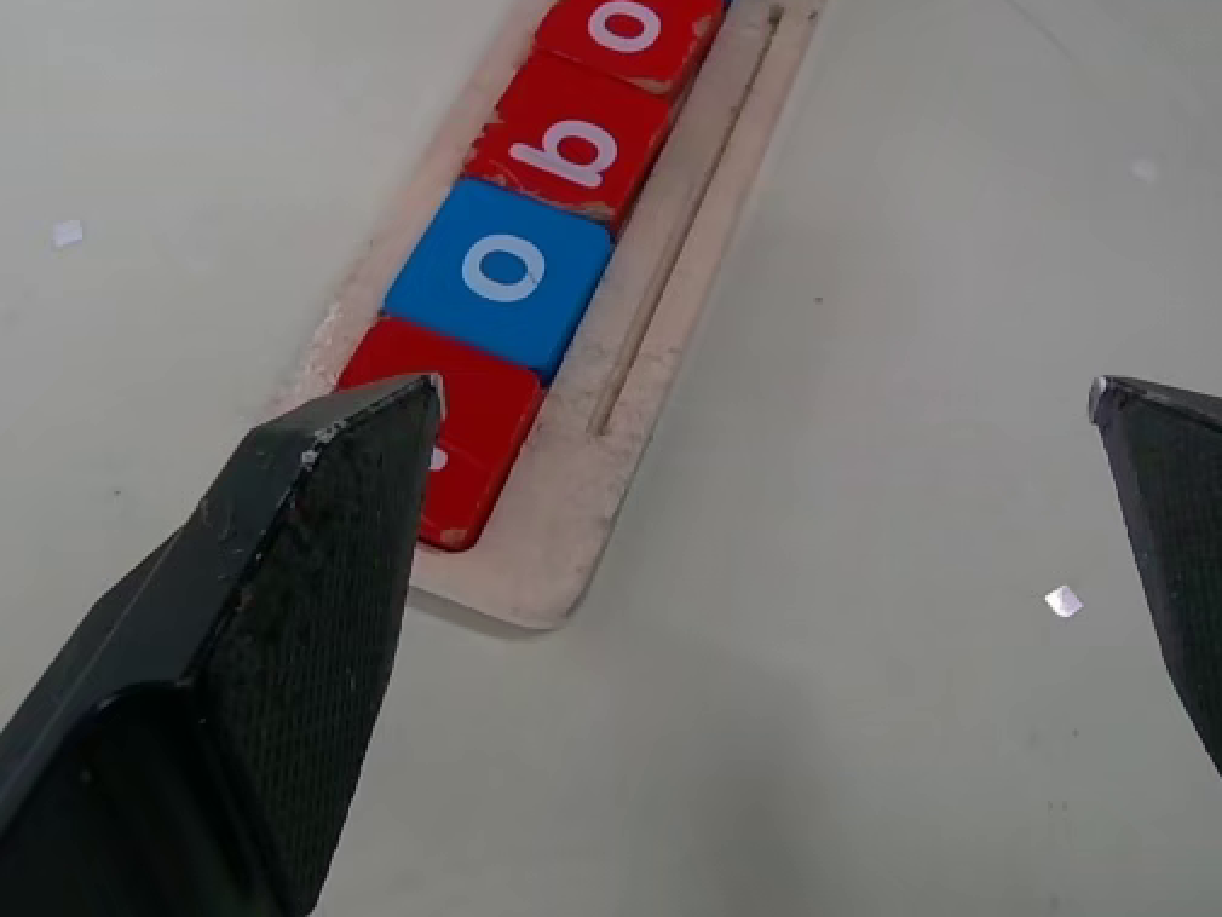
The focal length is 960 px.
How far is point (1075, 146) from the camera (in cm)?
20.0
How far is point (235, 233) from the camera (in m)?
0.179
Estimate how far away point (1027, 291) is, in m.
0.183
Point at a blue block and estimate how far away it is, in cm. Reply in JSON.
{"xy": [502, 274], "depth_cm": 16.6}
